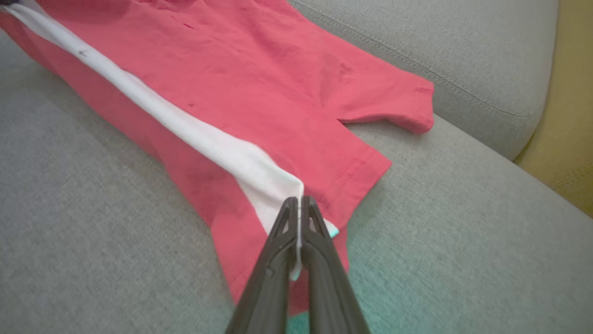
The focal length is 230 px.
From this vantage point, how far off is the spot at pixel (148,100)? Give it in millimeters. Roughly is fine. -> The camera is 124 millimeters from the spot at pixel (148,100).
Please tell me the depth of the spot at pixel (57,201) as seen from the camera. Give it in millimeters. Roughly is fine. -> Estimated at 130 millimeters.
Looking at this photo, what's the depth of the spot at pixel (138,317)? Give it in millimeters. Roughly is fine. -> Its depth is about 109 millimeters.
